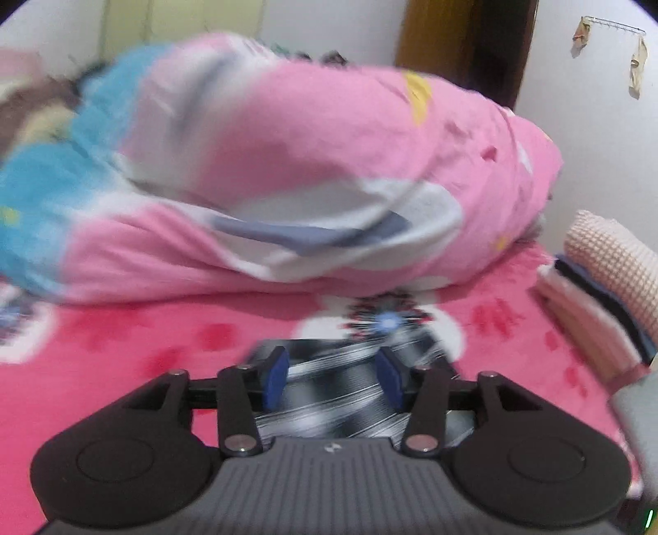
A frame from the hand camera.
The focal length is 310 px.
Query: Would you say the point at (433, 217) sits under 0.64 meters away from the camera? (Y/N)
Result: Y
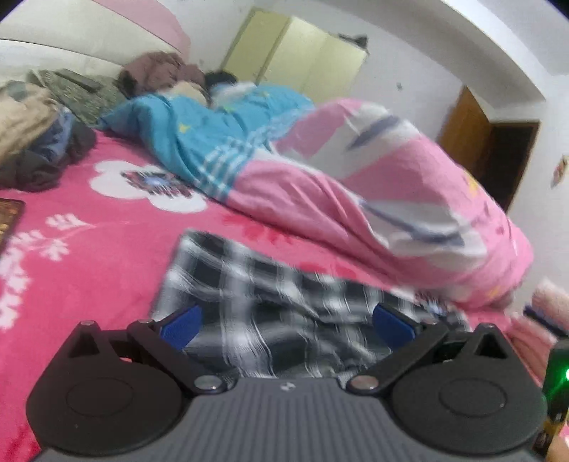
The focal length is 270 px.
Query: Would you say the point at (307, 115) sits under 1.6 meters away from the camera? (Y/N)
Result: Y
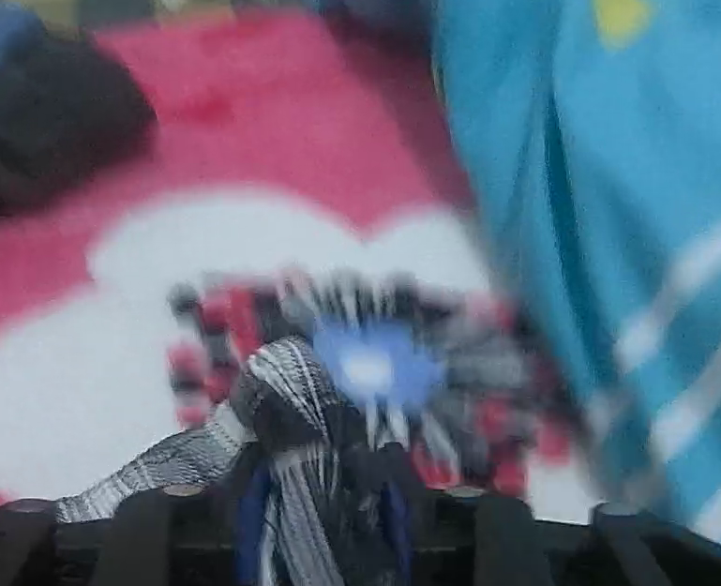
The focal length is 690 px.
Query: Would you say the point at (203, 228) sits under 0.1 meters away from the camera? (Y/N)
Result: N
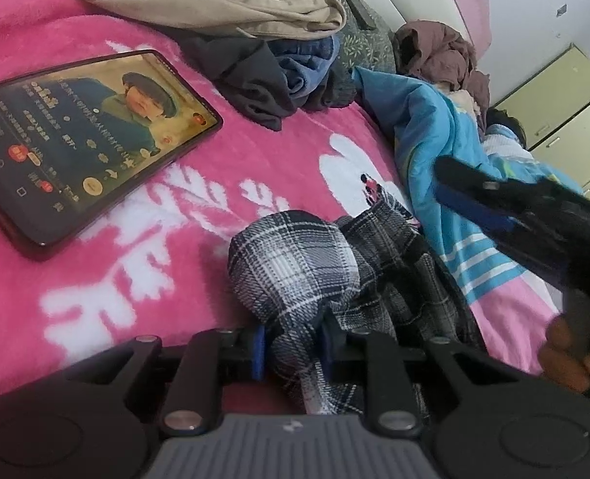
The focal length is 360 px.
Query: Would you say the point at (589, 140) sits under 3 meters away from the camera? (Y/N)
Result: Y
